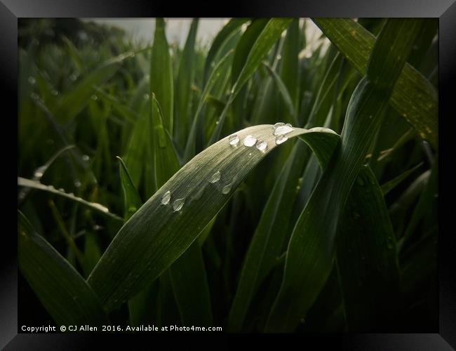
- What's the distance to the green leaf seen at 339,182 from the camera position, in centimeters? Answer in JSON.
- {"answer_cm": 18.5}
